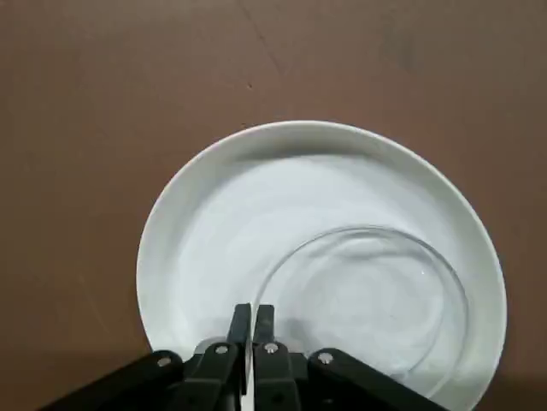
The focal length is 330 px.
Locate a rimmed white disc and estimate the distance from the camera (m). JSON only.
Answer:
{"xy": [192, 231], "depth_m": 0.189}

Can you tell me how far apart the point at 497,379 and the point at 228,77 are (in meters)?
0.210

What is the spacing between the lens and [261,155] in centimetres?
17.0

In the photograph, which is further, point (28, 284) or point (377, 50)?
point (28, 284)

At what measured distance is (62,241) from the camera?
21.9cm

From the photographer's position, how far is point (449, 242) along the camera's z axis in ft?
0.517

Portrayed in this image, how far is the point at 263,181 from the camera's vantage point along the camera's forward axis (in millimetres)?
175

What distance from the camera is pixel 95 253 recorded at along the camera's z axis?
0.215 m

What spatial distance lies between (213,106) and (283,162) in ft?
0.162

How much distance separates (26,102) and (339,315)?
22.9 cm

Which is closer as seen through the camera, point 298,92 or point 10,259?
point 298,92

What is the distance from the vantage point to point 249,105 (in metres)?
0.174

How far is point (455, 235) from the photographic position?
15.5 cm

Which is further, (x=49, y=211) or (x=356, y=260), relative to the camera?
(x=49, y=211)

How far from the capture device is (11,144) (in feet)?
0.703

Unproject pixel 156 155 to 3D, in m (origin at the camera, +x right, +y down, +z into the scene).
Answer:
(-0.068, -0.030, 0.191)

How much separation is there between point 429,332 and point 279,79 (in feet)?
0.495

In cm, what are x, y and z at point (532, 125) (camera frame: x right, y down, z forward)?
(11.5, -3.6, 14.6)
